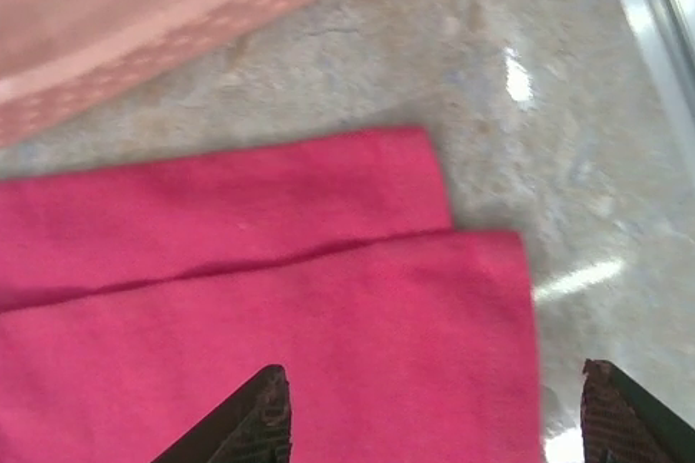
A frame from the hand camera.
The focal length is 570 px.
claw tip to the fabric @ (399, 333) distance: 13 cm.
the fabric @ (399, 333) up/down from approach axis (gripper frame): 8 cm down.
